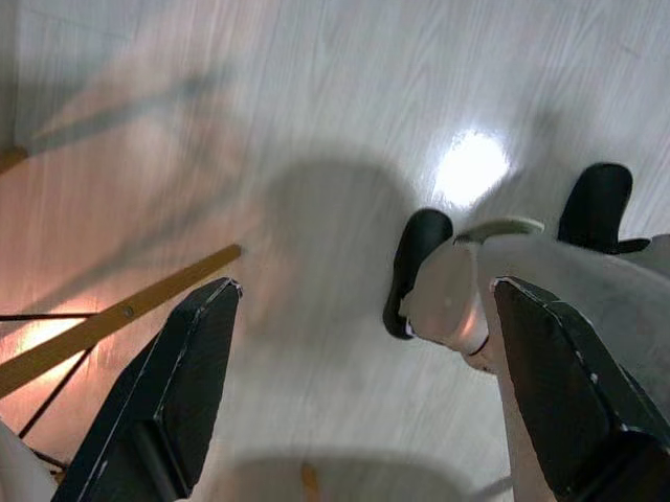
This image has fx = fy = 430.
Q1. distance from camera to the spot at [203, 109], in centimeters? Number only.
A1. 59.5

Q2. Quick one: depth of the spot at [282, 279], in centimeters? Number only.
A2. 66.8

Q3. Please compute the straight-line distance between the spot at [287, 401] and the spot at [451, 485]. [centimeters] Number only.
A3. 32.0

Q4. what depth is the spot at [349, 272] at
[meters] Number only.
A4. 0.650

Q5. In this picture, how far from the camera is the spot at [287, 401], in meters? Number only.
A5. 0.702

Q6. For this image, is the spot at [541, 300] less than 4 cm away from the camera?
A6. no

